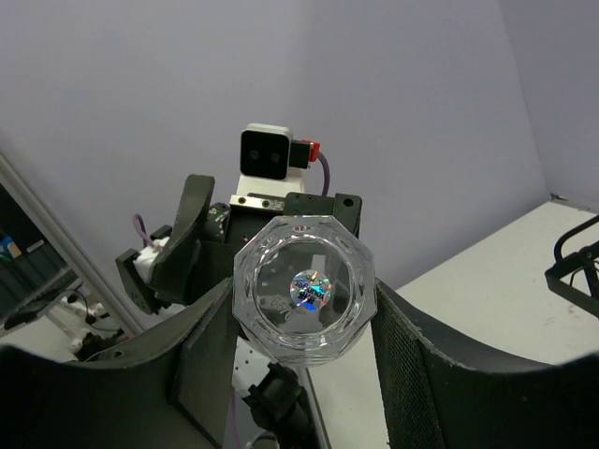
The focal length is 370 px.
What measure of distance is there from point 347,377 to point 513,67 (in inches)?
30.55

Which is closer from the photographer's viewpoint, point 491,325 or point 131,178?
point 491,325

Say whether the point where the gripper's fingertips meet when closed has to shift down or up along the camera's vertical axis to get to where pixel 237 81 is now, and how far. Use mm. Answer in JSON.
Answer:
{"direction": "up", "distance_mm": 318}

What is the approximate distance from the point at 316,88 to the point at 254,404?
61.5 cm

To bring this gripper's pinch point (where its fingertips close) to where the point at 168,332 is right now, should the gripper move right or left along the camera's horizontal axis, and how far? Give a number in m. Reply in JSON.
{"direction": "left", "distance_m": 0.033}

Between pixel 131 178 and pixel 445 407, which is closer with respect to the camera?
pixel 445 407

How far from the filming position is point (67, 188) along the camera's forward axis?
74.4 centimetres

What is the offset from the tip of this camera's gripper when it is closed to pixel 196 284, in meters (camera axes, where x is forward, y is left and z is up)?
(0.114, 0.078, -0.021)

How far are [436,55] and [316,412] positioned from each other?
0.777 m

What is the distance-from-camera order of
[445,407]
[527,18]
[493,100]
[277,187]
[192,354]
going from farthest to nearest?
[493,100] → [527,18] → [277,187] → [192,354] → [445,407]

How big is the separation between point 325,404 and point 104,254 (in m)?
0.559

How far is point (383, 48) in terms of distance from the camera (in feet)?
2.533

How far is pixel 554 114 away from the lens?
0.795 m

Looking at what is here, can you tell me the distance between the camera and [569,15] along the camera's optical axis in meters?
0.655

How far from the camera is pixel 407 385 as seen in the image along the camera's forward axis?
0.092 meters

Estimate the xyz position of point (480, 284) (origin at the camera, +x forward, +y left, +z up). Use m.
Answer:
(0.770, -0.365, -0.115)

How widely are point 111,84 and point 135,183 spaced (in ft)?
0.641

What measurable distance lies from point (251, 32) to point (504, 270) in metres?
0.712

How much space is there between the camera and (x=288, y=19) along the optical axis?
726 mm

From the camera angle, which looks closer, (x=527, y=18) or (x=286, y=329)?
(x=286, y=329)

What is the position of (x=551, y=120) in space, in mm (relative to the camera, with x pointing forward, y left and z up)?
(811, -546, 245)

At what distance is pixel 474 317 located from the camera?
70.0 cm

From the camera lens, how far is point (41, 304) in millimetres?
983

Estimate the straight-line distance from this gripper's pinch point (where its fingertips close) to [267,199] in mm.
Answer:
162

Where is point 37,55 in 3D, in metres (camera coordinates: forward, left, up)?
(0.673, 0.498, 0.323)

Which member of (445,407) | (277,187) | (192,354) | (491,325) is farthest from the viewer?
(491,325)

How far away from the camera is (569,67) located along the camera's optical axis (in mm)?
706
